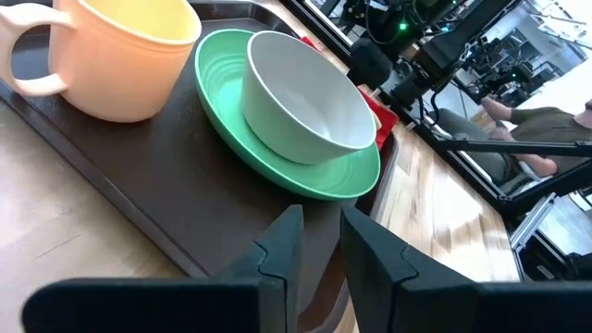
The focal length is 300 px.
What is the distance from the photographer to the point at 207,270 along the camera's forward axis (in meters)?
0.219

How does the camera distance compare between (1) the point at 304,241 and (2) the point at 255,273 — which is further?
(1) the point at 304,241

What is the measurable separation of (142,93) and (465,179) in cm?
71.1

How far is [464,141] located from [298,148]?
52.4 centimetres

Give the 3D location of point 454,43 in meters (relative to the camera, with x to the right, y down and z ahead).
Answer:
(0.303, -0.243, 0.576)

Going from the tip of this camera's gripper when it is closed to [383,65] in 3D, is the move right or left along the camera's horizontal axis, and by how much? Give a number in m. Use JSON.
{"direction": "right", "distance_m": 0.104}

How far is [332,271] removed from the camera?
11.17 inches

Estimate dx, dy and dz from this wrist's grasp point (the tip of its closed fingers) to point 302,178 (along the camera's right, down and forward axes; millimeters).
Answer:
(-6, -9, 223)

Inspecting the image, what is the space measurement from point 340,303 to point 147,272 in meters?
0.159

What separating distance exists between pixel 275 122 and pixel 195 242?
12.9 centimetres

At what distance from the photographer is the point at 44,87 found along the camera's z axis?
0.192 m

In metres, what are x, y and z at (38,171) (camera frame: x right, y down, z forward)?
(-0.168, 0.001, 0.192)

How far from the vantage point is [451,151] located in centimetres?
69.8

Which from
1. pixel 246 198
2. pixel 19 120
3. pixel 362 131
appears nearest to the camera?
pixel 19 120

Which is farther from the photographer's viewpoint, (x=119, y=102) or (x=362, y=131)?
(x=362, y=131)

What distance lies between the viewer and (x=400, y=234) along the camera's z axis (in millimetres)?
401

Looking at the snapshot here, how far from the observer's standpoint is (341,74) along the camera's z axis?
397 millimetres

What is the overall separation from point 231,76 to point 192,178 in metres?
0.158

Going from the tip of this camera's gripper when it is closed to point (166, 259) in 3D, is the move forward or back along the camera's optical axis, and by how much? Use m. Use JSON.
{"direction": "forward", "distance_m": 0.098}

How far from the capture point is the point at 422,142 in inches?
26.80

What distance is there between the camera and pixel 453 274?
0.203 feet

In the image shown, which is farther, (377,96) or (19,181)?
(377,96)

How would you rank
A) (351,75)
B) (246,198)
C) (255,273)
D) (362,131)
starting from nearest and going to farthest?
(255,273), (246,198), (362,131), (351,75)

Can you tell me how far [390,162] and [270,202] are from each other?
26.8 cm

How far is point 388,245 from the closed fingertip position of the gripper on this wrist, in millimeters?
38

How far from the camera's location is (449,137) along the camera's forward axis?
68.9 cm

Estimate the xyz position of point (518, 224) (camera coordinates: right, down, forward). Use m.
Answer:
(0.505, 0.126, 0.680)
